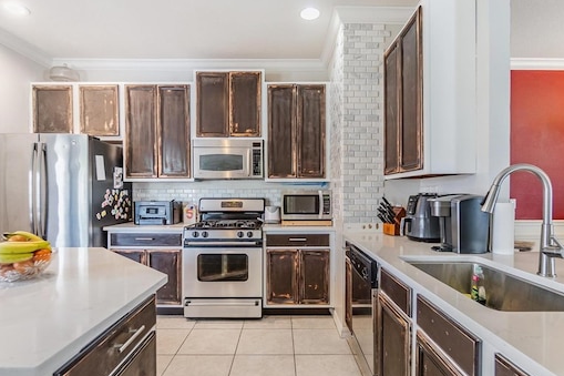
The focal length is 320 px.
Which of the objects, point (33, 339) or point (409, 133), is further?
point (409, 133)

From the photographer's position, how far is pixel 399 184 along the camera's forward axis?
3017mm

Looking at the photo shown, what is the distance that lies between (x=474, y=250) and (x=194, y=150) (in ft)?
9.35

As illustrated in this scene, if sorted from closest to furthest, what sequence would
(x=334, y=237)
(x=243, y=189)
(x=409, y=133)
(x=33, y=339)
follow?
(x=33, y=339) < (x=409, y=133) < (x=334, y=237) < (x=243, y=189)

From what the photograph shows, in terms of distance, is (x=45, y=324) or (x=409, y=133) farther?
(x=409, y=133)

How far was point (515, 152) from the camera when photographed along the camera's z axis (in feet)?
12.2

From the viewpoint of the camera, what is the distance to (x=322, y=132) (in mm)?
3609

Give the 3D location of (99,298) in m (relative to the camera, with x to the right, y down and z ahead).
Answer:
(-0.58, 0.35, 1.01)

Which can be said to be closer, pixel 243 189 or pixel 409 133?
pixel 409 133

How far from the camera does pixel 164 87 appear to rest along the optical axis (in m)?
3.65

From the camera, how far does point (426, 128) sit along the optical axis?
6.68 feet

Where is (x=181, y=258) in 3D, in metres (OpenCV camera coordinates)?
(-1.05, 0.74, 3.35)

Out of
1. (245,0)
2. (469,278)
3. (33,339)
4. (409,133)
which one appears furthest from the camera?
(245,0)

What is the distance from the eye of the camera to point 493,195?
4.37ft

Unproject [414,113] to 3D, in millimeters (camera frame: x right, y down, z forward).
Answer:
(885, -491, 2158)

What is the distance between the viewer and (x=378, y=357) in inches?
74.3

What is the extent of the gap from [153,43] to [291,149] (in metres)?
1.87

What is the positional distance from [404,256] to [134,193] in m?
3.34

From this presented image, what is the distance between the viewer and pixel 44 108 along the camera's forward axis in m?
3.66

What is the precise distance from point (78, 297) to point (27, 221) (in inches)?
104

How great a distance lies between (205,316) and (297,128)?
221 centimetres

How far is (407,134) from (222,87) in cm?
219

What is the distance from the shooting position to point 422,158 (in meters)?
2.04
